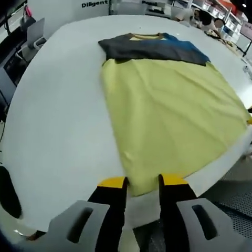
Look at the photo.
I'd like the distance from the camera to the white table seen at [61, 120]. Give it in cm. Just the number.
15.5
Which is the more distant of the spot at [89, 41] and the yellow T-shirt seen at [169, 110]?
spot at [89, 41]
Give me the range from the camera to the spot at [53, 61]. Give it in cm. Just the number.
23.4
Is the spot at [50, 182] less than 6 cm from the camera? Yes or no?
no
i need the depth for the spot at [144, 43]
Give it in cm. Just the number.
25.6
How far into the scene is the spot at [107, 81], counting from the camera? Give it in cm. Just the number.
18.2
